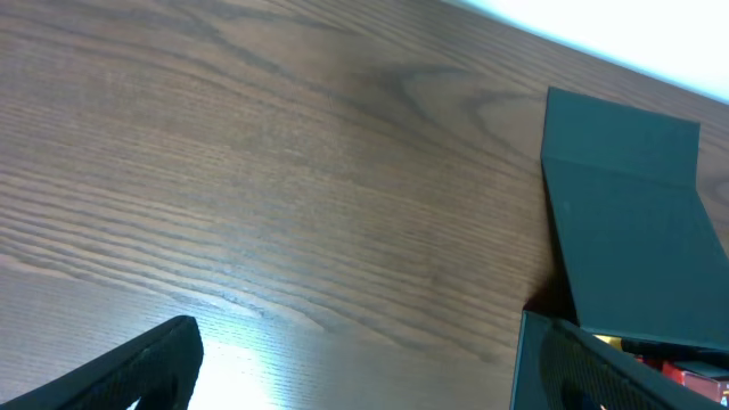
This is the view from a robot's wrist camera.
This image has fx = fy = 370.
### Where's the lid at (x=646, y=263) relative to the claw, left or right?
Right, I think.

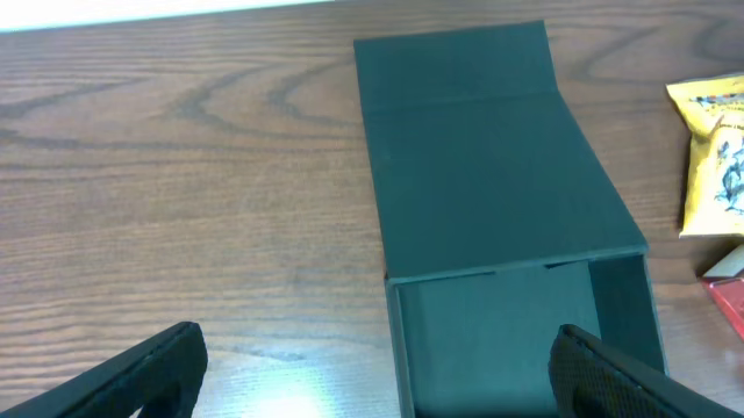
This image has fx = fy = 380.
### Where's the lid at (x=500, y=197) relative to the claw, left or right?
Right, I think.

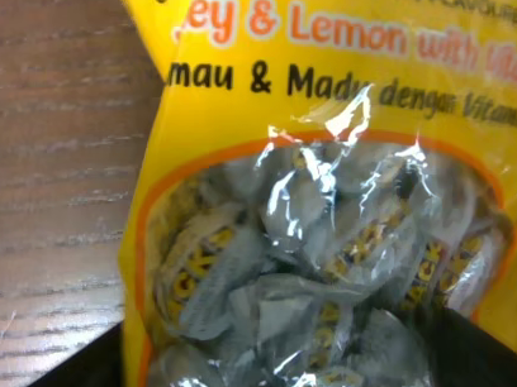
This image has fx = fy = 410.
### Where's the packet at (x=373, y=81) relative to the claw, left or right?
Right, I think.

